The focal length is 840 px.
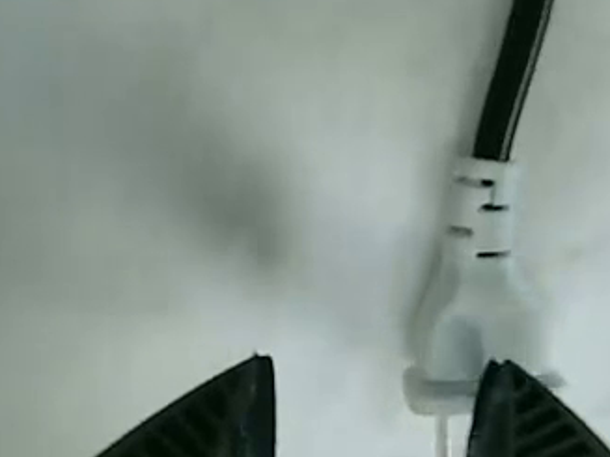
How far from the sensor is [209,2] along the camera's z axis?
12.2 centimetres

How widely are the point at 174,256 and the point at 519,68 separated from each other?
0.196ft

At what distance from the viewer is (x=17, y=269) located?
5.34 inches

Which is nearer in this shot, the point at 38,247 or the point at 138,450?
the point at 138,450

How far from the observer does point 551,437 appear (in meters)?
0.11

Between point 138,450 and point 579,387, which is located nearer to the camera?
point 138,450

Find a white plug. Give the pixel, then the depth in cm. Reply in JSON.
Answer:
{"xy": [474, 304], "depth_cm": 13.7}

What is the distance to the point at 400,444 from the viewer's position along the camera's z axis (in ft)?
0.49

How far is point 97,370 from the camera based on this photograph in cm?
14.2

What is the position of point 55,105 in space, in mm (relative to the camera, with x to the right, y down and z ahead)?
(-37, -18, 127)

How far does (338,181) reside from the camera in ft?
0.43

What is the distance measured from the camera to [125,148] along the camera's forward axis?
12.9 centimetres

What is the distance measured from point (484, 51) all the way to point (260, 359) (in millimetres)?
56

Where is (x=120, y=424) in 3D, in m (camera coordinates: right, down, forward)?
(-0.032, 0.034, 0.146)

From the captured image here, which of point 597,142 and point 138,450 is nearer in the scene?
point 138,450

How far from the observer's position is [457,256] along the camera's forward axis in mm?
135

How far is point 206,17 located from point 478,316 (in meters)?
0.06
